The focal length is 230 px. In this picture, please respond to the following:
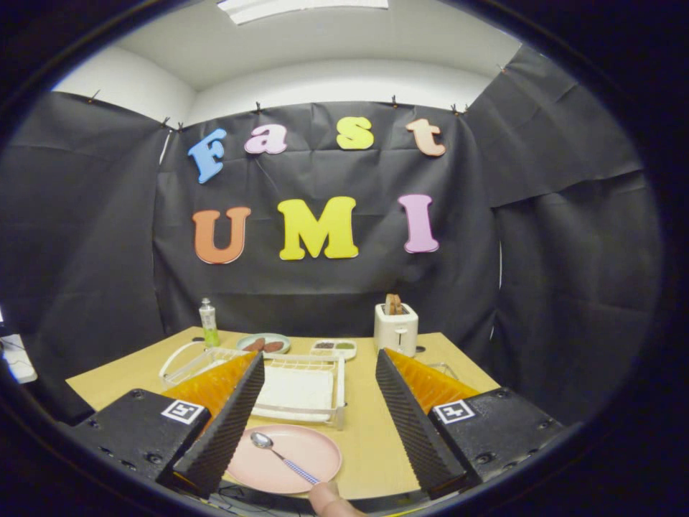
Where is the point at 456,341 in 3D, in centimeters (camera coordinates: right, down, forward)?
(56.2, 45.6, 97.0)

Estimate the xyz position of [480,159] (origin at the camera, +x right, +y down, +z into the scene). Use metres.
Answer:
(0.773, -0.634, 1.004)

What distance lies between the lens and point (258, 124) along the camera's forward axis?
3.355 ft

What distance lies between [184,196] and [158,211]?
0.166 meters

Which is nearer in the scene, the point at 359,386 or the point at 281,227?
the point at 359,386

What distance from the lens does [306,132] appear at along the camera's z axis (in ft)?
3.393

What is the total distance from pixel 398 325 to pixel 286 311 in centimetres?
53.3

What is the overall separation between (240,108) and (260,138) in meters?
0.394

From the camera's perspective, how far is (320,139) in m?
1.034

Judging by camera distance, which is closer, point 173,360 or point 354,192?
point 173,360

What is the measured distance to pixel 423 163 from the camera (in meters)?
1.042

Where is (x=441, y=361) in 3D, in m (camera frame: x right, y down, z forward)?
(0.300, 0.350, 0.589)

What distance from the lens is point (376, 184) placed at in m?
1.030

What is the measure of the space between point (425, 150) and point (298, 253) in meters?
0.896

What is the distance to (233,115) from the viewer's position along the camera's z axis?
1.002 meters

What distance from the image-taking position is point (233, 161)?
992mm

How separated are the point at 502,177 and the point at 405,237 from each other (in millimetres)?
637

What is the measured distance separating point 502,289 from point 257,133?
5.123 ft

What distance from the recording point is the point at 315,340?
835 mm

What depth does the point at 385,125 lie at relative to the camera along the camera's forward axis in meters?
1.058

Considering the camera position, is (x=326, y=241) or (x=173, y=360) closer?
(x=173, y=360)
